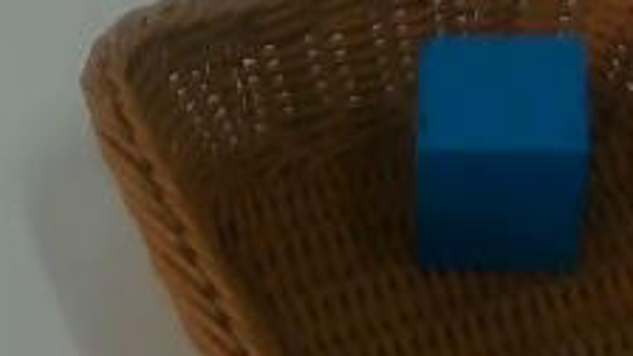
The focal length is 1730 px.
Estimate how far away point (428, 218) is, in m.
0.52
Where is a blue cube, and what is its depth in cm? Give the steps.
Pixel: (501, 148)
Endpoints: (504, 35), (504, 269)
Span in the image = 269 - 35 = 234 px
Actual span ≈ 7.0 cm
Depth = focal length × actual span / span in the image = 1730 × 7.0 / 234 = 51.8 cm
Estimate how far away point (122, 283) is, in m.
0.55
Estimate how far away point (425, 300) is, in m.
0.52
